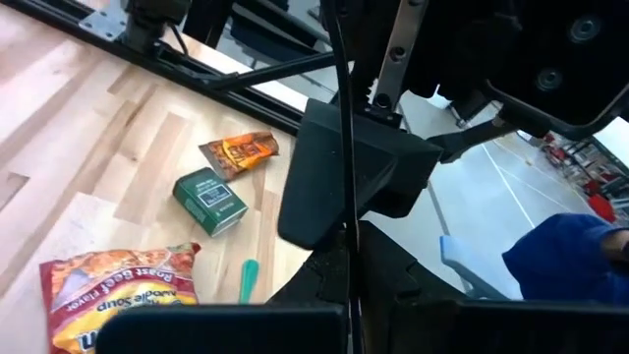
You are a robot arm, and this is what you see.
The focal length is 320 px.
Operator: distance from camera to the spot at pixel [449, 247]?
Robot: Roughly 30.9 in.
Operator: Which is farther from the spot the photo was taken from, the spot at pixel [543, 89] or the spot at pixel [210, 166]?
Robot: the spot at pixel [210, 166]
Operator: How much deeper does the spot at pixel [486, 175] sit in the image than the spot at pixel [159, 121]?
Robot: Just about 121.7 in.
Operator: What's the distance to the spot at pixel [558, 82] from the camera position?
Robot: Around 4.7 in.
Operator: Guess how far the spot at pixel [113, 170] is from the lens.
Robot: 15.7 in or so.
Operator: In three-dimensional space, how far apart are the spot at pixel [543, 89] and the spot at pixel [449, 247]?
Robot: approx 28.8 in
